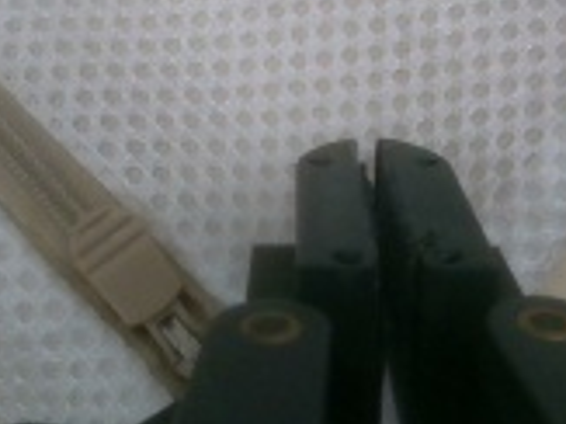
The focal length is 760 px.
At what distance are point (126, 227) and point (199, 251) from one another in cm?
1.5

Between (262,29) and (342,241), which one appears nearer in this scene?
(342,241)

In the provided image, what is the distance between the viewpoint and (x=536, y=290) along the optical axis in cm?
9.6

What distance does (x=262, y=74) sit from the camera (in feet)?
0.364

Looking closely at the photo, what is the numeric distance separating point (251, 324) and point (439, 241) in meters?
0.020

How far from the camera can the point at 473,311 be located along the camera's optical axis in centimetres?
7.0

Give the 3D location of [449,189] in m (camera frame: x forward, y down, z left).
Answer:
(0.081, -0.003, -0.018)

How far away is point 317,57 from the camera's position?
109mm

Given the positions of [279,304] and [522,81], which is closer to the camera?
[279,304]

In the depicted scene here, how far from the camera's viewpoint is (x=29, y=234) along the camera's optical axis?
4.61 inches

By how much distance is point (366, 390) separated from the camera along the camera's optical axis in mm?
74

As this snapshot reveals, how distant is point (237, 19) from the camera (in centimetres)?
11.7

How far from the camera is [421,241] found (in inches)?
2.88

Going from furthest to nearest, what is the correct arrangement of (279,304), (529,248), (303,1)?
1. (303,1)
2. (529,248)
3. (279,304)

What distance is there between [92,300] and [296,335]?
0.142ft

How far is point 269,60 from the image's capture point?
11.3 centimetres

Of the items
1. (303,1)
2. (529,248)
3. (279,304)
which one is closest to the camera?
(279,304)

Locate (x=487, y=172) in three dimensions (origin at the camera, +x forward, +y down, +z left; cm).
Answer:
(9.8, -0.5, -2.7)

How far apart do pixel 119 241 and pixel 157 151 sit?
0.015m

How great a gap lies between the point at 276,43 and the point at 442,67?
0.026 metres

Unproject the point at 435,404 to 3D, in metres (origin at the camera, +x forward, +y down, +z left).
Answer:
(0.073, 0.018, -0.014)

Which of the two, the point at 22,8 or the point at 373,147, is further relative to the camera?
the point at 22,8

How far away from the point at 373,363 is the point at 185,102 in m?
0.055
